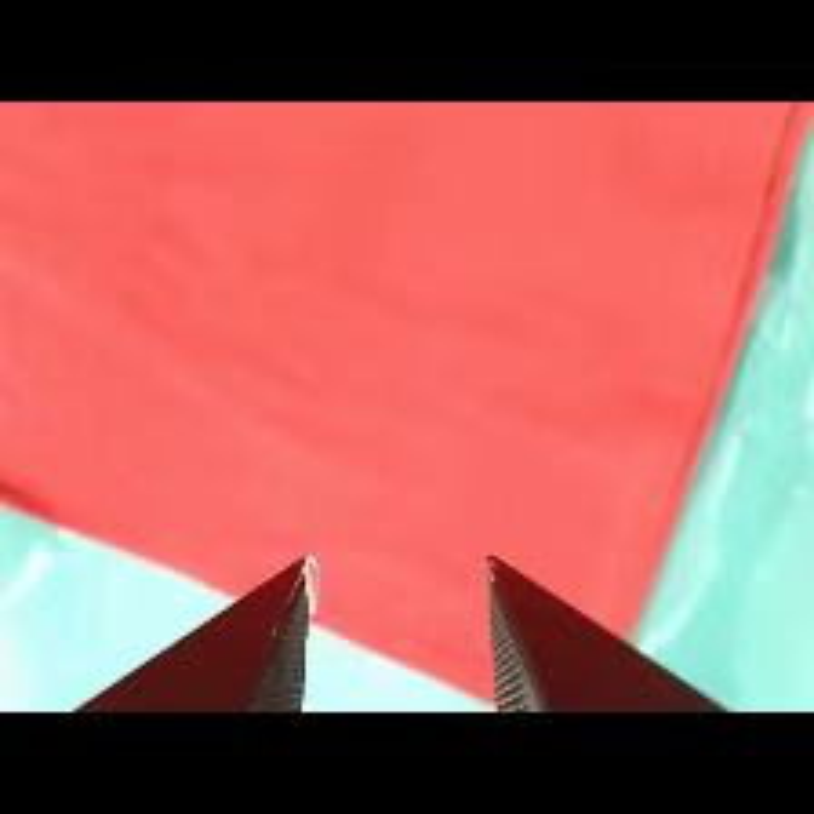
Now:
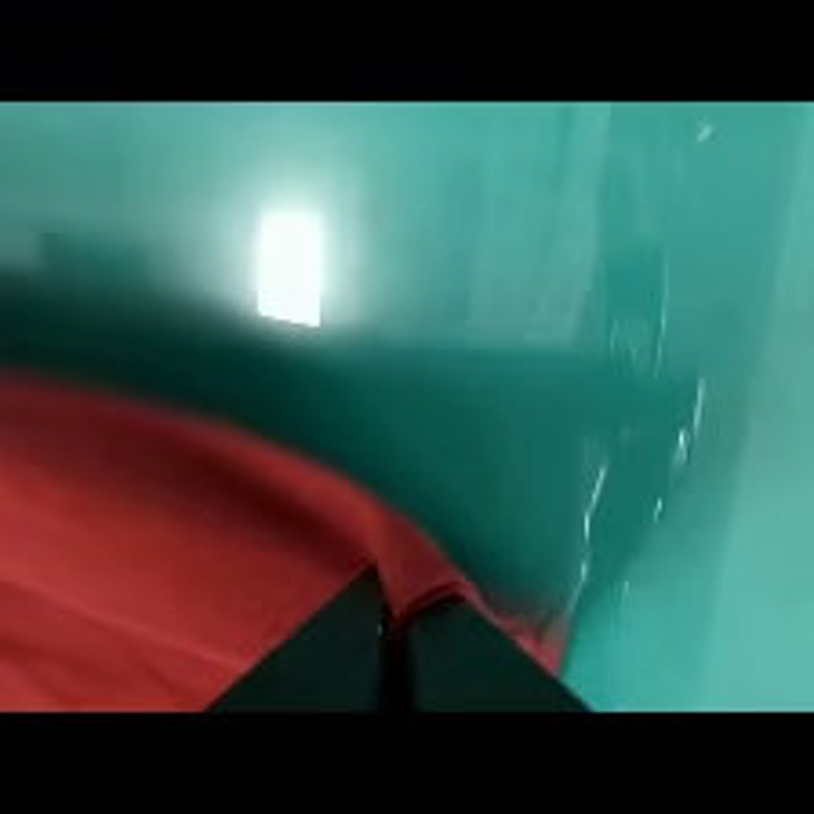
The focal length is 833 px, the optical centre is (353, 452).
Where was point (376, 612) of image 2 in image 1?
on the gripper
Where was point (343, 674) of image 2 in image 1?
on the gripper
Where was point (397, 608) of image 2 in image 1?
on the gripper
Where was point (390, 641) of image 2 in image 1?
on the gripper
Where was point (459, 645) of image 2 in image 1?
on the gripper
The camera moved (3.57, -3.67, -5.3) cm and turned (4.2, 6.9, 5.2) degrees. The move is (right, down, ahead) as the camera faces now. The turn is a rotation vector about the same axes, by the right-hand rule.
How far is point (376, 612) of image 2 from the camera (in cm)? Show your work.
In image 1: it moves with the camera, so can't triangulate
Estimated depth: about 13.7 cm
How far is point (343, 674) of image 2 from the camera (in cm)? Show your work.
In image 1: it moves with the camera, so can't triangulate
Estimated depth: about 11.4 cm
